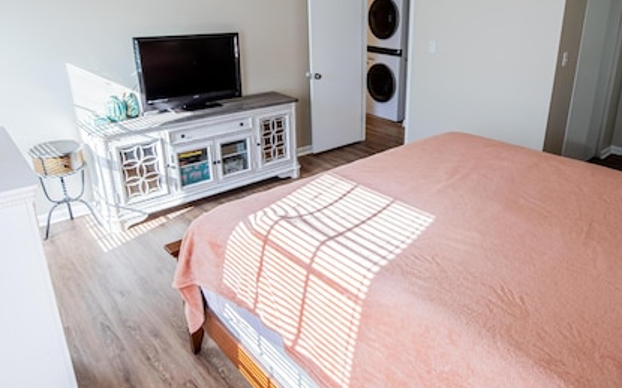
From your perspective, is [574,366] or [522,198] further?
[522,198]

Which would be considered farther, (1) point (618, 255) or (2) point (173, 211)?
(2) point (173, 211)

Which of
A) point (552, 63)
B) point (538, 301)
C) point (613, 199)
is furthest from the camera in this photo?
point (552, 63)

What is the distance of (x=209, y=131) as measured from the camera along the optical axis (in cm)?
370

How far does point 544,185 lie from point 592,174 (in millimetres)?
346

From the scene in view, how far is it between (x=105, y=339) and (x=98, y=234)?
4.02ft

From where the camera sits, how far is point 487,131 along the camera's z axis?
3.90 m

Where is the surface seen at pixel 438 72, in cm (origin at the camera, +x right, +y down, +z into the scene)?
(125, -119, 420)

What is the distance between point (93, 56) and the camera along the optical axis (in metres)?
3.47

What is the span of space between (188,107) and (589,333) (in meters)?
3.37

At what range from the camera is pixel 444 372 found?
1247 mm

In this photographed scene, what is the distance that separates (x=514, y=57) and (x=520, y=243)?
8.03 feet

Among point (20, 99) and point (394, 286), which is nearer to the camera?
point (394, 286)

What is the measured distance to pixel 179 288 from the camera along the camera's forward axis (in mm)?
2153

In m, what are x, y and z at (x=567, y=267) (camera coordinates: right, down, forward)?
(0.92, 0.26, 1.53)

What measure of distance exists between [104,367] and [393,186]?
1.62m

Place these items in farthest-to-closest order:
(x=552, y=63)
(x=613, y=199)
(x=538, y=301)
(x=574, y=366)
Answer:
(x=552, y=63) → (x=613, y=199) → (x=538, y=301) → (x=574, y=366)

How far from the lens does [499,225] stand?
1810 millimetres

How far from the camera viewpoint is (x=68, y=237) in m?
3.47

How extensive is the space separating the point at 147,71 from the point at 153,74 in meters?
0.05

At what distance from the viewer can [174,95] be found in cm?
373

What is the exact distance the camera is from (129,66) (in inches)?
143

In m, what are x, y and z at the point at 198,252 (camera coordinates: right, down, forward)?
(-0.48, 0.25, 2.06)
